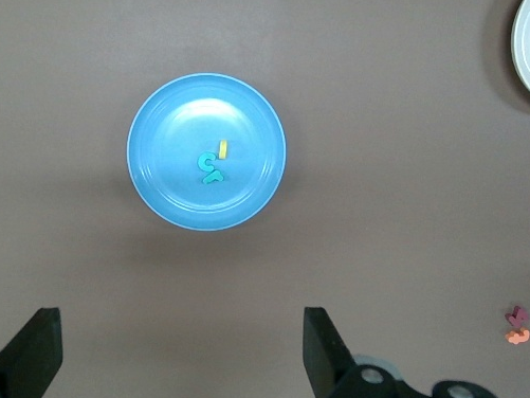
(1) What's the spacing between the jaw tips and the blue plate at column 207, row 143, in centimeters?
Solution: Around 37.2 cm
